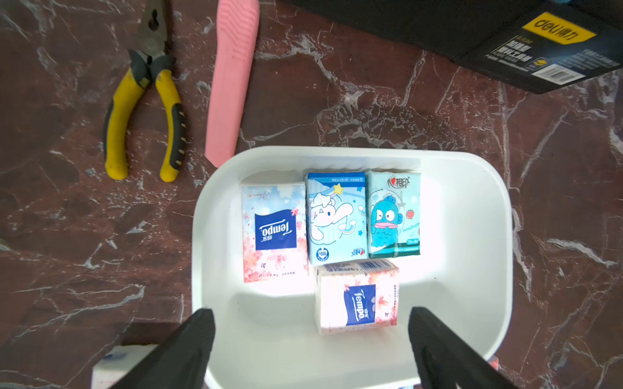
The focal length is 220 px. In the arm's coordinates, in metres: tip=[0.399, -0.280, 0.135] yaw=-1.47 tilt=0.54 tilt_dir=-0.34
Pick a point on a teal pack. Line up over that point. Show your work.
Teal pack: at (395, 214)
Where the gripper would land: (286, 261)
Offset right in the image ≈ 0.099 m
Offset up in the image ≈ 0.034 m
Image right, in the arm's axes = (cos(yaw), sin(yaw)) = (cos(-1.47), sin(-1.47)) = (0.101, -0.995)
Image up, in the arm's axes = (-sin(yaw), cos(yaw)) = (0.995, 0.101)
Move = offset right × image right + offset up × image up = 0.099 × (0.101, -0.995) + 0.034 × (0.995, 0.101) = (0.044, -0.095) m
New position = tip + move = (0.399, -0.280) + (0.044, -0.095) = (0.443, -0.375) m
Length of the move = √(0.044² + (-0.095)²) = 0.105 m
Lined up before the move (within 0.02 m)? 0.105 ≥ 0.02, so no
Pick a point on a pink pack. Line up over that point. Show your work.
Pink pack: at (275, 231)
Where the gripper would land: (286, 261)
Offset right in the image ≈ -0.008 m
Offset up in the image ≈ 0.023 m
Image right, in the arm's axes = (cos(yaw), sin(yaw)) = (cos(-1.47), sin(-1.47)) = (0.101, -0.995)
Image up, in the arm's axes = (-sin(yaw), cos(yaw)) = (0.995, 0.101)
Move = offset right × image right + offset up × image up = -0.008 × (0.101, -0.995) + 0.023 × (0.995, 0.101) = (0.022, 0.010) m
New position = tip + move = (0.399, -0.280) + (0.022, 0.010) = (0.421, -0.270) m
Length of the move = √(0.022² + 0.010²) = 0.024 m
Lined up before the move (within 0.02 m)? 0.024 ≥ 0.02, so no
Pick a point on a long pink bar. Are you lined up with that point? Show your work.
Long pink bar: at (232, 83)
Where the gripper would land: (286, 261)
Offset right in the image ≈ -0.043 m
Offset up in the image ≈ 0.141 m
Image right, in the arm's axes = (cos(yaw), sin(yaw)) = (cos(-1.47), sin(-1.47)) = (0.101, -0.995)
Image up, in the arm's axes = (-sin(yaw), cos(yaw)) = (0.995, 0.101)
Move = offset right × image right + offset up × image up = -0.043 × (0.101, -0.995) + 0.141 × (0.995, 0.101) = (0.136, 0.057) m
New position = tip + move = (0.399, -0.280) + (0.136, 0.057) = (0.535, -0.223) m
Length of the move = √(0.136² + 0.057²) = 0.147 m
Lined up (within 0.02 m)? 0.147 ≥ 0.02, so no
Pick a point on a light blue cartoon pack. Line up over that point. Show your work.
Light blue cartoon pack: at (336, 219)
Where the gripper would land: (286, 261)
Offset right in the image ≈ 0.043 m
Offset up in the image ≈ 0.031 m
Image right, in the arm's axes = (cos(yaw), sin(yaw)) = (cos(-1.47), sin(-1.47)) = (0.101, -0.995)
Image up, in the arm's axes = (-sin(yaw), cos(yaw)) = (0.995, 0.101)
Move = offset right × image right + offset up × image up = 0.043 × (0.101, -0.995) + 0.031 × (0.995, 0.101) = (0.035, -0.040) m
New position = tip + move = (0.399, -0.280) + (0.035, -0.040) = (0.434, -0.320) m
Length of the move = √(0.035² + (-0.040)²) = 0.053 m
Lined up before the move (within 0.02 m)? 0.053 ≥ 0.02, so no
